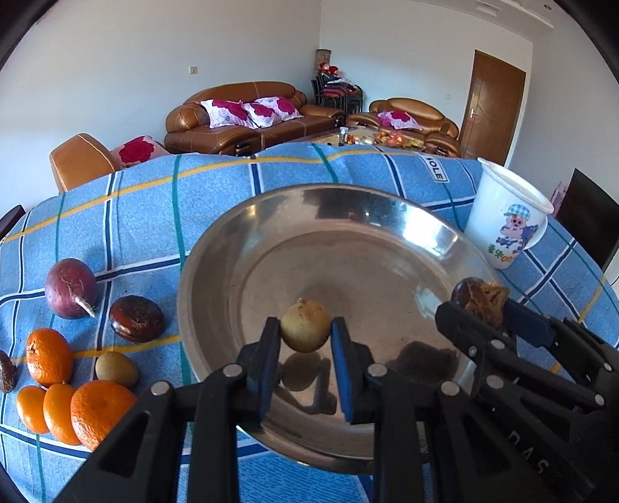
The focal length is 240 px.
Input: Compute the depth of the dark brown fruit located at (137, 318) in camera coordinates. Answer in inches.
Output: 4.7 inches
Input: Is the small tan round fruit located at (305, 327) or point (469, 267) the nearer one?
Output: The small tan round fruit located at (305, 327)
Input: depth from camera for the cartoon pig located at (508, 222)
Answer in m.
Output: 0.179 metres
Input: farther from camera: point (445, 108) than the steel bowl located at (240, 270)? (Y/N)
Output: Y
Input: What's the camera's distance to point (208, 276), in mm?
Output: 147 millimetres
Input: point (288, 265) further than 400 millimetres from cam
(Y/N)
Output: N
